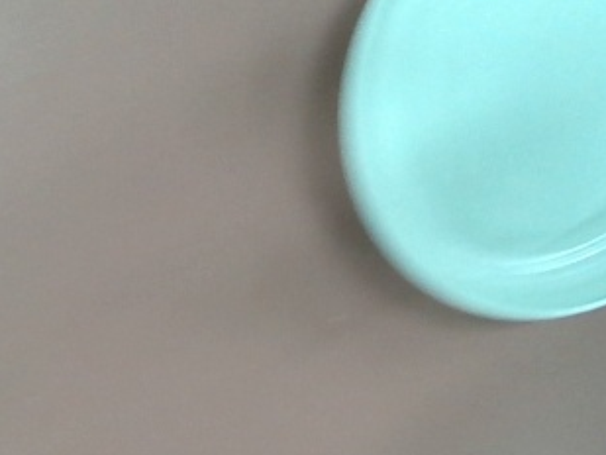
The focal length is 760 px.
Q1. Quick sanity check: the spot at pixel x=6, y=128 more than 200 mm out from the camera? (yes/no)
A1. Yes

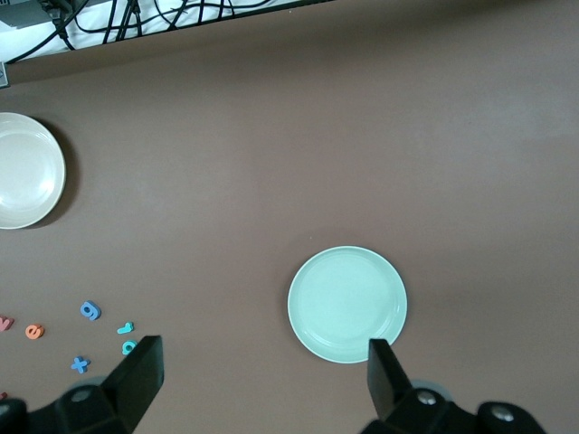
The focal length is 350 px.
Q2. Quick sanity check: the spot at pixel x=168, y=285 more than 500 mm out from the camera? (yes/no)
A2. Yes

